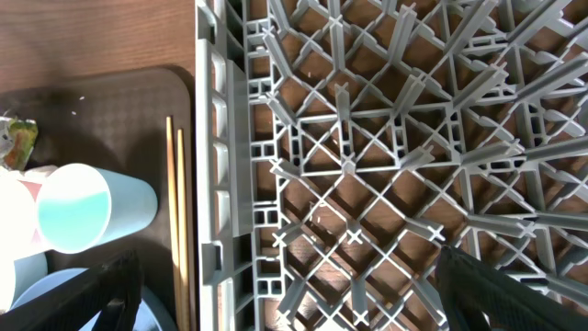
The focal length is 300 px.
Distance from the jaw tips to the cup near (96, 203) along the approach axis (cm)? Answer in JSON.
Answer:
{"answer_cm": 18.1}
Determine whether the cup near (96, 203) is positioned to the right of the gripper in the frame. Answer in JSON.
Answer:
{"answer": false}
